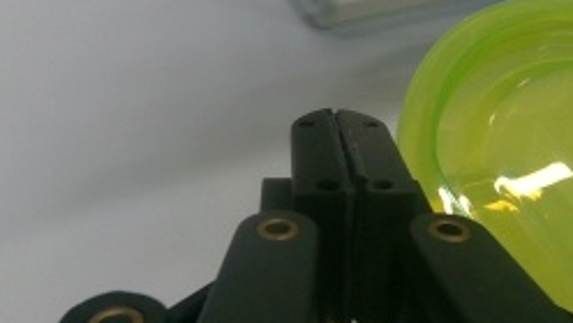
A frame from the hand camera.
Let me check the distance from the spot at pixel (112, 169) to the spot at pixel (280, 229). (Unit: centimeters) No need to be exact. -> 9 cm
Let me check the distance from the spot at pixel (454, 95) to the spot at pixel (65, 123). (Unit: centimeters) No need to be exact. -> 13 cm
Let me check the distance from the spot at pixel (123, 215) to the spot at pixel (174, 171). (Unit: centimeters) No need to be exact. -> 2 cm
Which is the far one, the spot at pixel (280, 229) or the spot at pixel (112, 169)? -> The spot at pixel (112, 169)
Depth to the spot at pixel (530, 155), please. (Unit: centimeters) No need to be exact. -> 17 cm
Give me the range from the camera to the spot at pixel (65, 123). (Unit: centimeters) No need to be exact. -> 16 cm
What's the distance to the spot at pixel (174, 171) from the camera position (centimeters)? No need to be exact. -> 16 cm
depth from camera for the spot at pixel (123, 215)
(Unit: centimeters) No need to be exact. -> 15 cm
